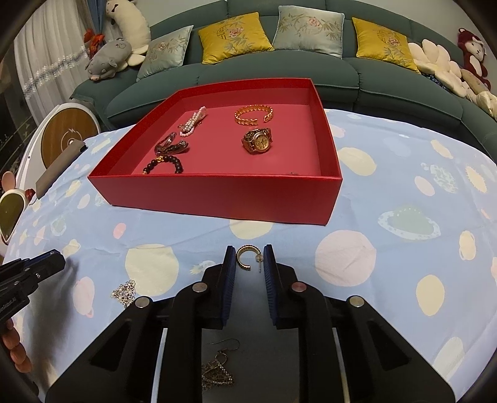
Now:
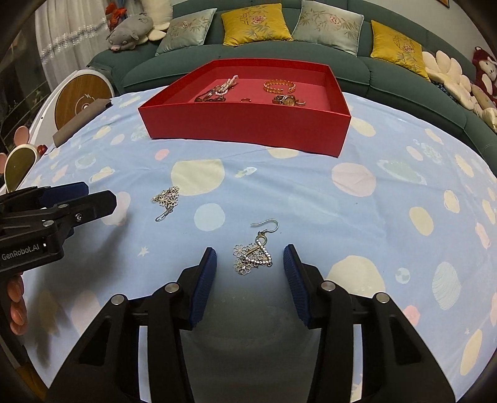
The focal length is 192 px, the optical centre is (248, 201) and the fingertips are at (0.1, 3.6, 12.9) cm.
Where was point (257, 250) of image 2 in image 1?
[217, 369]
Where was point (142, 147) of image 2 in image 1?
[103, 216]
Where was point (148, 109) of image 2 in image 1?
[96, 179]
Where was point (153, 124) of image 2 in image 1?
[107, 193]
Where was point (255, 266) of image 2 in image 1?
[215, 386]
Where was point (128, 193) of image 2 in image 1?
[91, 280]
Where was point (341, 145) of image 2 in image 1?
[331, 210]
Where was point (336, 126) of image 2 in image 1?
[323, 190]
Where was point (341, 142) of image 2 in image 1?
[331, 206]
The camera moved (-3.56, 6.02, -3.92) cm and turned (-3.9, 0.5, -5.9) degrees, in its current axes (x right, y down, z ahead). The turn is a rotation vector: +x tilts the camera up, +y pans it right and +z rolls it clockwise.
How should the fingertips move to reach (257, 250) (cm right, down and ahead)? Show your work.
In image 1: (217, 369)
Lens distortion: too large to triangulate
Estimated depth ≈ 12.7 cm
Right of the camera = (x - centre x) × depth / focal length = (257 - 248) × 12.7 / 192 = 0.6 cm
Down from the camera = (y - centre y) × depth / focal length = (250 - 201) × 12.7 / 192 = 3.2 cm
Offset = (right, down, depth) - fingertips = (0.6, 3.2, 12.7) - (0.1, 3.6, 12.9) = (0.5, -0.4, -0.2) cm
Would the fingertips close on that exact spot? yes
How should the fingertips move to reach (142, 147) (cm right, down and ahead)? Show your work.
In image 1: (103, 216)
Lens distortion: too large to triangulate
Estimated depth ≈ 21.9 cm
Right of the camera ≈ -14.1 cm
Down from the camera ≈ -7.2 cm
Offset = (right, down, depth) - fingertips = (-14.1, -7.2, 21.9) - (0.1, 3.6, 12.9) = (-14.2, -10.8, 9.0) cm
Would the fingertips close on that exact spot? no
